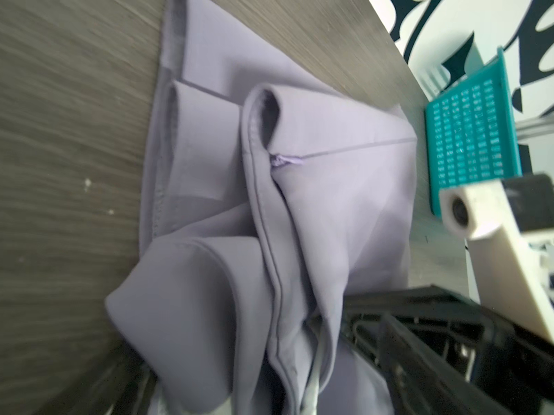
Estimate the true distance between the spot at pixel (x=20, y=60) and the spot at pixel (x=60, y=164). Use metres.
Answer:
0.033
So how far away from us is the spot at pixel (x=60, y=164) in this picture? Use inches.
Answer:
3.0
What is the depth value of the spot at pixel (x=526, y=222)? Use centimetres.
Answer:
13.1
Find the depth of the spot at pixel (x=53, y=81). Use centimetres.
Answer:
7.5
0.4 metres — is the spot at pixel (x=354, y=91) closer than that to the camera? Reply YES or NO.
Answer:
YES
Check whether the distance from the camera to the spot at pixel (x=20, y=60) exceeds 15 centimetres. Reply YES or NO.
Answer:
NO
